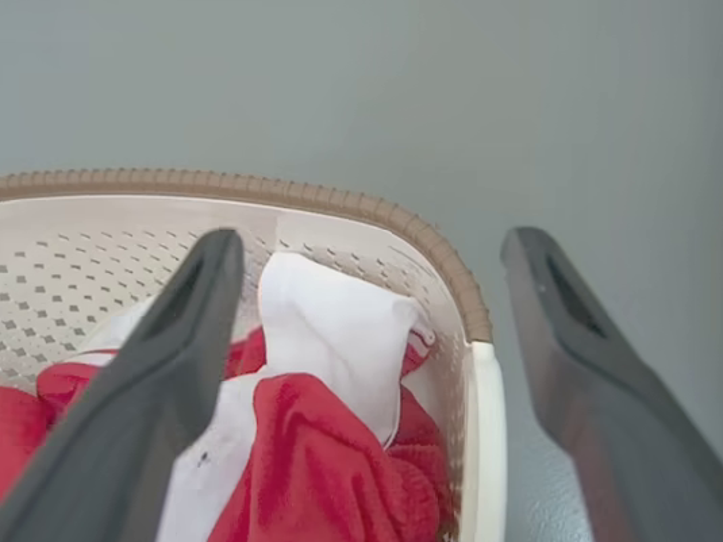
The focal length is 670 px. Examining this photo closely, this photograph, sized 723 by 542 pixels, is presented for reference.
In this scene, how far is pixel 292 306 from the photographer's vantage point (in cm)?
31.7

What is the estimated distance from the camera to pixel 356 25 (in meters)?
0.457

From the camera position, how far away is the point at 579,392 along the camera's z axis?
0.266 ft

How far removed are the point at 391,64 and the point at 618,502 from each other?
0.405m

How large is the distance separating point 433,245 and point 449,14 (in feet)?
0.844

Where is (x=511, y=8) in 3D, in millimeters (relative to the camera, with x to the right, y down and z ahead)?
(104, -180, 438)

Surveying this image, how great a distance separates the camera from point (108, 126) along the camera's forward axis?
47.0cm

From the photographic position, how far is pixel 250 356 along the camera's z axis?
334mm

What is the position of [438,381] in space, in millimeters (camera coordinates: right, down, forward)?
(37, 52, 325)

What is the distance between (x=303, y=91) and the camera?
44.8 cm

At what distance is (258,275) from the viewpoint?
1.101 feet

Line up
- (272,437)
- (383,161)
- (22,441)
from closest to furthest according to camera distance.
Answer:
1. (272,437)
2. (22,441)
3. (383,161)

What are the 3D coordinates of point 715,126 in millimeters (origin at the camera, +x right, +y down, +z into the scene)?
(211, -86, 386)

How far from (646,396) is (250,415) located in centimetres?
22.8

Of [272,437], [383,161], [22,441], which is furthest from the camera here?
[383,161]

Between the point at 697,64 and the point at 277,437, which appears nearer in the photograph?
the point at 277,437

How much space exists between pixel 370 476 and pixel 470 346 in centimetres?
6.4

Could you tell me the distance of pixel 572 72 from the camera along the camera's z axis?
1.363ft

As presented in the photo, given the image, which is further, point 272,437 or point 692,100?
point 692,100

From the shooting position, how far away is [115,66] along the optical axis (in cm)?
48.7

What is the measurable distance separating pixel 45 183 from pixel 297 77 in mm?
209

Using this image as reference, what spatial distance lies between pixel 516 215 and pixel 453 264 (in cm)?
15.6

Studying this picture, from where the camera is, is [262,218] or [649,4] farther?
[649,4]
